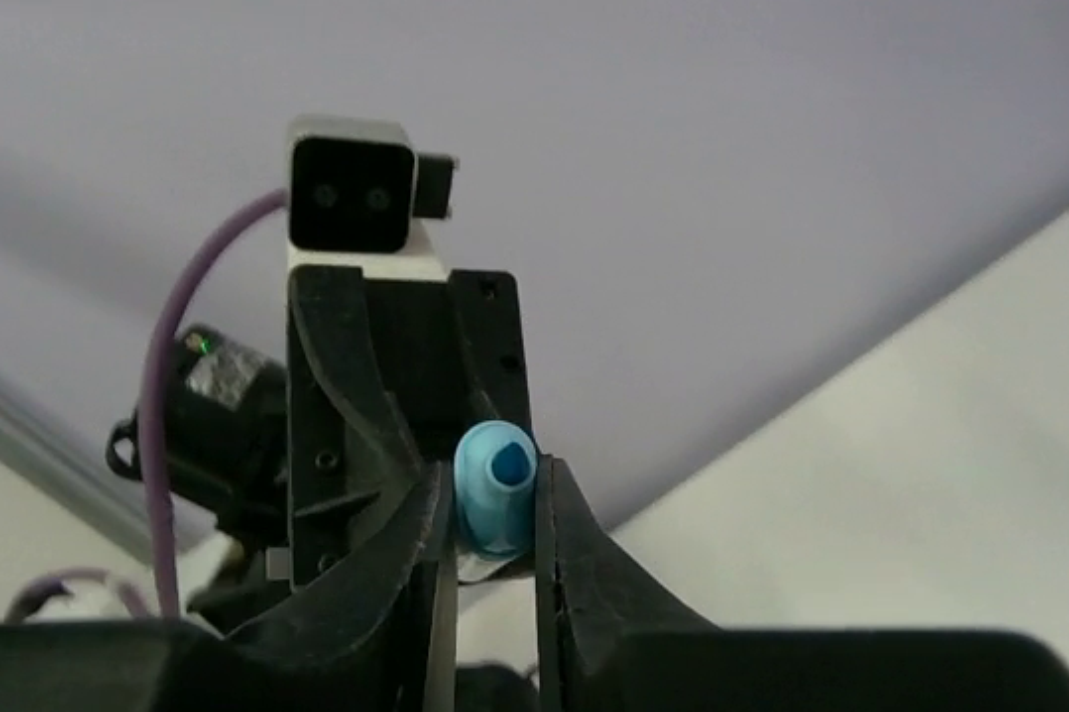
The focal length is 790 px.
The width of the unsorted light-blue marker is 1.3 cm.
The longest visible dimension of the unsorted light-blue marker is 2.3 cm.
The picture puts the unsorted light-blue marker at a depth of 12.7 cm.
